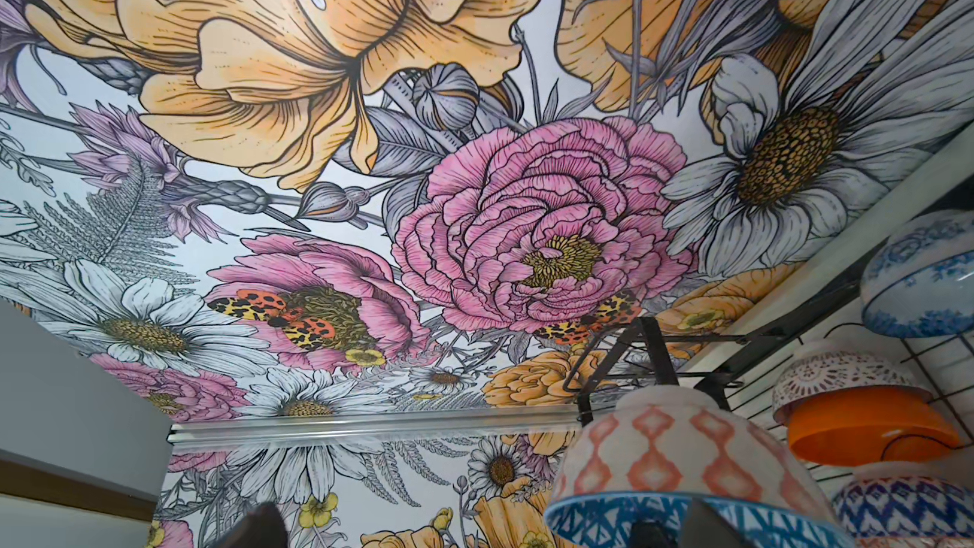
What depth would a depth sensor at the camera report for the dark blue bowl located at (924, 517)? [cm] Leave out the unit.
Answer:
28.7
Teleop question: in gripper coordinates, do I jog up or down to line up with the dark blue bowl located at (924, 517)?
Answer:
down
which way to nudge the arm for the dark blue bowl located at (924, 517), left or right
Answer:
right
